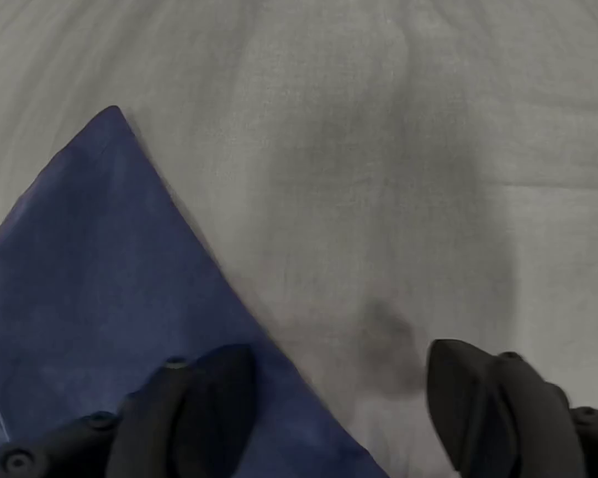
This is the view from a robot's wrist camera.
Question: Distance from pixel (499, 253) to pixel (392, 287)? Answer in centimetres.
Answer: approximately 4.9 centimetres

Question: In this picture, how far from the camera is pixel (392, 287)? Answer in centimetres.
Answer: approximately 11.3 centimetres

Question: How far does the camera sit from pixel (141, 241)? Answer in centimetres.
Answer: approximately 11.5 centimetres

Question: What's the range from the camera to pixel (475, 121)? Answer in centimetres.
Answer: approximately 12.5 centimetres

Question: Give the depth of pixel (220, 279) relative to the camera. Answer in centimetres.
Answer: approximately 11.3 centimetres

Question: Distance, pixel (141, 241) to pixel (220, 279)? Answer in centimetres.
Answer: approximately 3.6 centimetres

Question: How far off is pixel (450, 164) from whoever took this picture? Answer in centimetres.
Answer: approximately 12.1 centimetres

